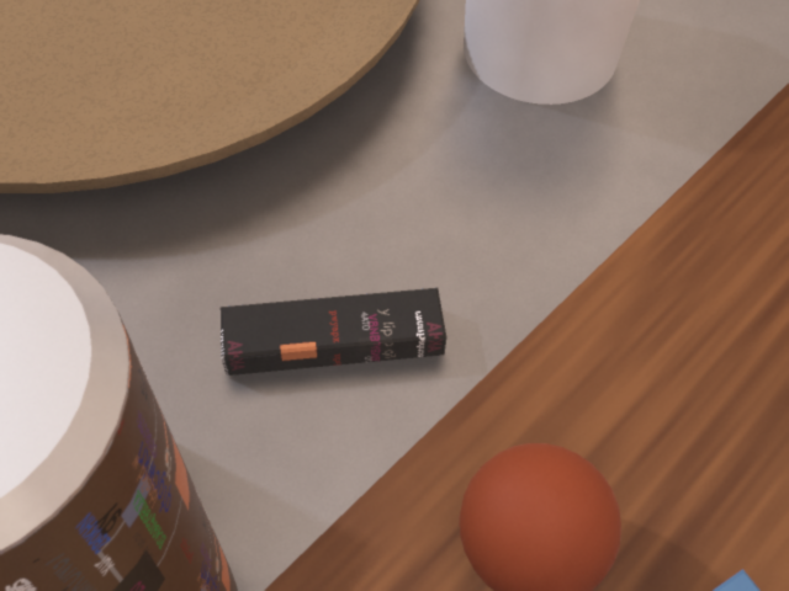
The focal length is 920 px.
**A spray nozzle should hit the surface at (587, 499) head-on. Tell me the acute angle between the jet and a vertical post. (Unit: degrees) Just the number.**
24

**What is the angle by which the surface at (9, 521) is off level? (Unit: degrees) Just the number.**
45

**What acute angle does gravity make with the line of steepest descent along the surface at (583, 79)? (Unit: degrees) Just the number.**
2

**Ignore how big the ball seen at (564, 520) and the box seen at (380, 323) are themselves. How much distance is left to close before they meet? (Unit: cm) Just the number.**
4.5

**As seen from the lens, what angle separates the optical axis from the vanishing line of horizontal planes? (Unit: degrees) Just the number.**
57

